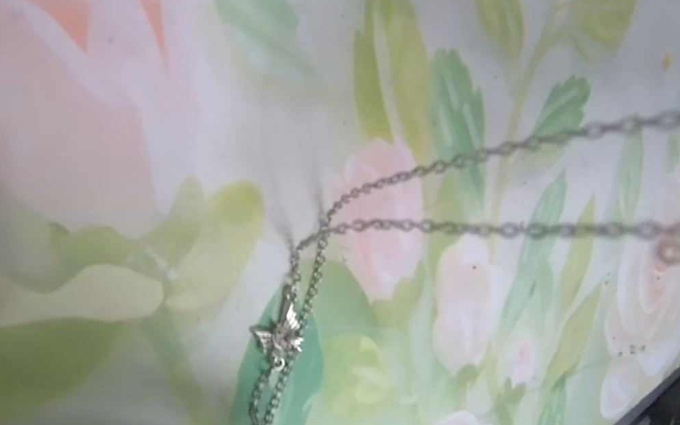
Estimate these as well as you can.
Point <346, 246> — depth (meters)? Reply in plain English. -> In this image, the depth of point <346, 246> is roughly 0.114m.
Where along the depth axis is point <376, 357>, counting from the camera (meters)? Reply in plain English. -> The camera is separated from point <376, 357> by 0.127m.
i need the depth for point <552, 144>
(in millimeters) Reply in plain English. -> Point <552, 144> appears at a camera distance of 177mm.
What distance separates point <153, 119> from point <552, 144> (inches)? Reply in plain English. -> distance from point <153, 119> to point <552, 144> is roughly 5.7in
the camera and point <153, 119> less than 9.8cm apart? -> Yep
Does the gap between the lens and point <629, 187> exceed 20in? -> Nope
